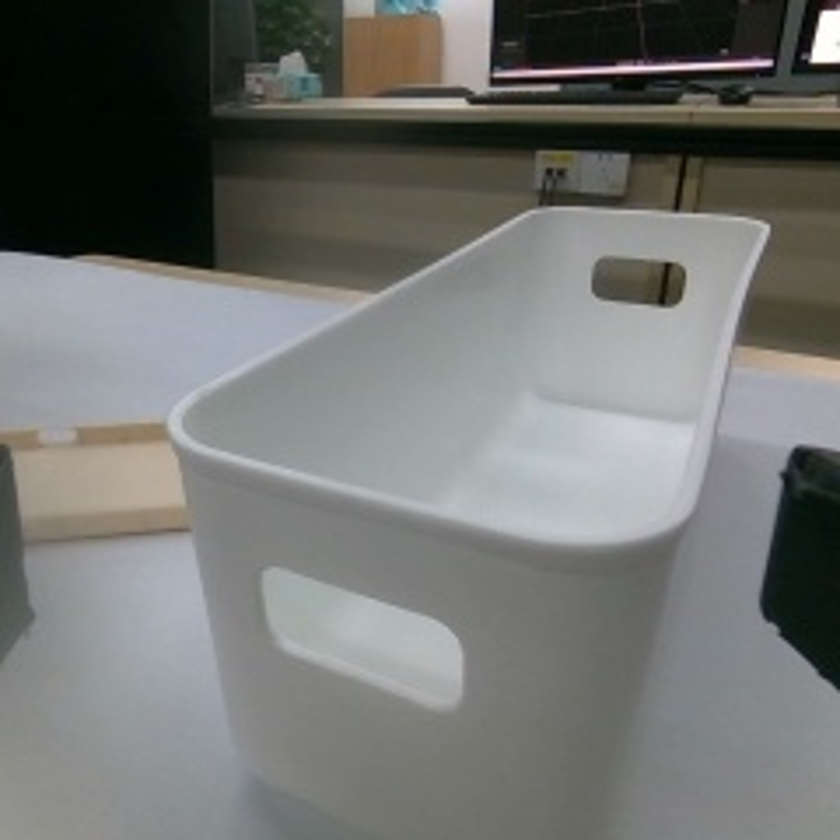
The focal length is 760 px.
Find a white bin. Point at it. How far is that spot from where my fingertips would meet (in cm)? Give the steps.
Where the fingertips would meet: at (381, 463), depth ≈ 11.2 cm
White bin: at (442, 463), depth ≈ 29.7 cm
Forward = object depth - fingertip depth = 29.7 - 11.2 = 18.5 cm
Right of the fingertips ≈ 3.9 cm
Down from the fingertips ≈ 1.1 cm
Total distance = √(forward² + right² + down²) = √(18.5² + 3.9² + 1.1²) = 18.9 cm
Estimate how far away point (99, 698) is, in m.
0.213
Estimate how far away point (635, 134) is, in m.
1.073
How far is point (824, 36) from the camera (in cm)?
142.9
